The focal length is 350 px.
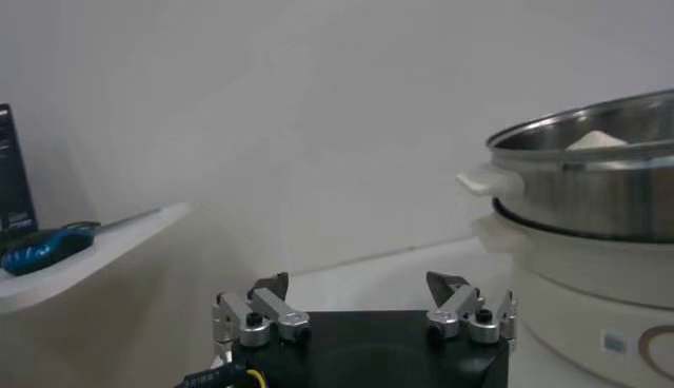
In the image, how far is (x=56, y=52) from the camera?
0.67 meters

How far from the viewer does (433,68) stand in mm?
627

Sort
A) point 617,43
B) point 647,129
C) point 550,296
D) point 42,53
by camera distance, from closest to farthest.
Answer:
point 550,296, point 647,129, point 617,43, point 42,53

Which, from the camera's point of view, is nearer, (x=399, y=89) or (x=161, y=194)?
(x=399, y=89)

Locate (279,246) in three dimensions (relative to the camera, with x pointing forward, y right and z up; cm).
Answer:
(72.6, -12.7, -10.2)

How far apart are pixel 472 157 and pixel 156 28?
646 millimetres

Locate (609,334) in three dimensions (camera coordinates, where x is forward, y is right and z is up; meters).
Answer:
(0.285, 0.224, -0.114)

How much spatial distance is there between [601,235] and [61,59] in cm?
90.5

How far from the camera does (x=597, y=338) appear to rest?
29.5 centimetres

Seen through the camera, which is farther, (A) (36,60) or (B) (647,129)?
(A) (36,60)

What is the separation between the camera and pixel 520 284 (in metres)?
0.38

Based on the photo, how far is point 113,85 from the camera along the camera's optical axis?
67.6 cm

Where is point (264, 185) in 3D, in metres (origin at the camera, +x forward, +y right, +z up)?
(0.699, -0.152, 0.025)

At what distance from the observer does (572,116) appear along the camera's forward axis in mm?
449

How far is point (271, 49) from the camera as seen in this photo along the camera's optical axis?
639mm

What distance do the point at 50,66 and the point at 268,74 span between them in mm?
440

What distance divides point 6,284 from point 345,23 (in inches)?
23.59

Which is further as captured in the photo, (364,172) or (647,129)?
(364,172)

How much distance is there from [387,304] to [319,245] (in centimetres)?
22.9

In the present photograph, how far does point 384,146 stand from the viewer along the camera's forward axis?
665 mm

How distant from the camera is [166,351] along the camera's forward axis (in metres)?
0.80

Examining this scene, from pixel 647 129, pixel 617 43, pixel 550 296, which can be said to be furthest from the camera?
pixel 617 43

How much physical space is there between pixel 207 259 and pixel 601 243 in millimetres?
692
